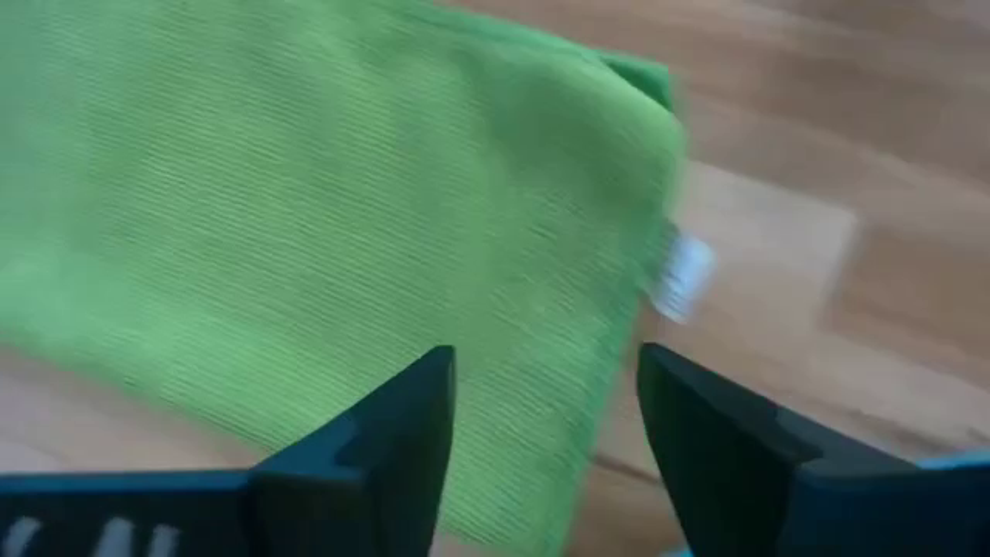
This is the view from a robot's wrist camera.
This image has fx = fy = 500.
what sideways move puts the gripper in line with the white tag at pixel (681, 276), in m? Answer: right 0.040 meters
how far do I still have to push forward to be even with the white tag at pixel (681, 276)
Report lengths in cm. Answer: about 3.7 centimeters
